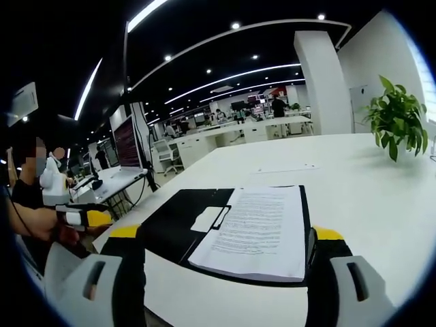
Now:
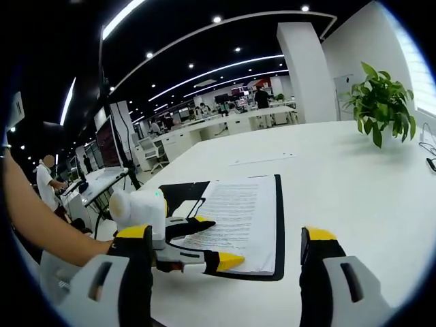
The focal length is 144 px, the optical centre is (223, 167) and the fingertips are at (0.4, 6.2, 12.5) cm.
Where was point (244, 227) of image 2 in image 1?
[274, 235]
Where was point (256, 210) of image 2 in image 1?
[284, 219]
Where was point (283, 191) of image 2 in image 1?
[307, 202]
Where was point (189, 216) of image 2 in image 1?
[215, 222]
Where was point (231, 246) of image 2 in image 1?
[262, 253]
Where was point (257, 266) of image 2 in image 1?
[289, 273]
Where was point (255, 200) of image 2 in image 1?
[282, 209]
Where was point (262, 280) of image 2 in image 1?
[290, 286]
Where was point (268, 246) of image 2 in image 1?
[298, 254]
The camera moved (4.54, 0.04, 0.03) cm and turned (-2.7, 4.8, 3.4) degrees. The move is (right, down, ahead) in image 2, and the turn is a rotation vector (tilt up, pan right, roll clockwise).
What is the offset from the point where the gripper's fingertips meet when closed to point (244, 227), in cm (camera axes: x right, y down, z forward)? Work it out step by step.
Match in image 1: (274, 235)
Lens distortion: too large to triangulate
Depth by eye: about 26.5 cm
Right of the camera: about 4.2 cm
Down from the camera: about 11.8 cm
From the fingertips = (right, down, depth) - fingertips = (4.2, 11.8, 26.5) - (0.4, 6.2, 12.5) = (3.8, 5.6, 14.0) cm
Between the fingers? no
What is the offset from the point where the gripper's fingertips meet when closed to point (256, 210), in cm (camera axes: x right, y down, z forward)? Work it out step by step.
Match in image 1: (284, 219)
Lens distortion: too large to triangulate
Depth by eye: about 30.0 cm
Right of the camera: about 7.2 cm
Down from the camera: about 9.6 cm
From the fingertips = (right, down, depth) - fingertips = (7.2, 9.6, 30.0) - (0.4, 6.2, 12.5) = (6.8, 3.4, 17.5) cm
Between the fingers? no
